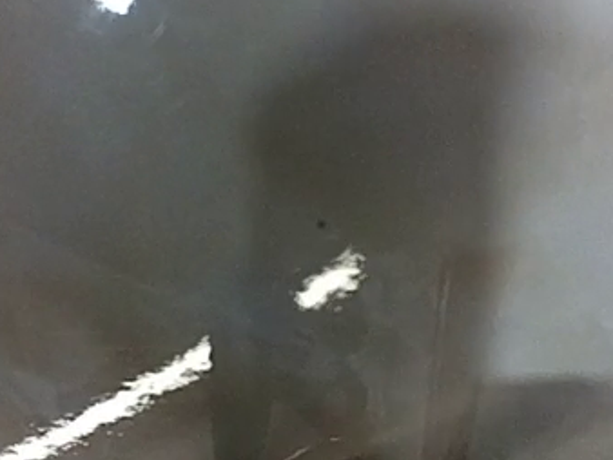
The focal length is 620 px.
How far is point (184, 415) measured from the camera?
0.084m

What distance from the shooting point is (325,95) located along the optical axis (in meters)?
0.050

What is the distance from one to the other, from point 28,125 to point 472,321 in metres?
0.051

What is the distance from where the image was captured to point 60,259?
0.216 ft

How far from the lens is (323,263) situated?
6.3 centimetres

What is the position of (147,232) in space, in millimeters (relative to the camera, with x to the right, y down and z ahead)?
(-16, 0, 62)

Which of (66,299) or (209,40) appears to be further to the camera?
(66,299)

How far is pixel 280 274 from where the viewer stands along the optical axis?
64mm

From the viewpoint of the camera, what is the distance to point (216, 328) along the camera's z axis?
7.1cm

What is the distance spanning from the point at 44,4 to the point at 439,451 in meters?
0.076

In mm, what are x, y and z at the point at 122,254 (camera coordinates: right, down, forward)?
(-20, 3, 64)

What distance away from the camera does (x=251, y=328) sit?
0.229 ft

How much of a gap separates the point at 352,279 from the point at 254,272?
10 millimetres

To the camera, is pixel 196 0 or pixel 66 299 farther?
pixel 66 299

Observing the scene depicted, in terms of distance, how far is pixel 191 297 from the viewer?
6.8 centimetres

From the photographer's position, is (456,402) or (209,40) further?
(456,402)

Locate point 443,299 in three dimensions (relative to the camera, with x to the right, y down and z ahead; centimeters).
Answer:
(1.5, 0.7, 6.5)

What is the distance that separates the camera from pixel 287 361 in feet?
0.240

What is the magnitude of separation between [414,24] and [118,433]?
7.4cm
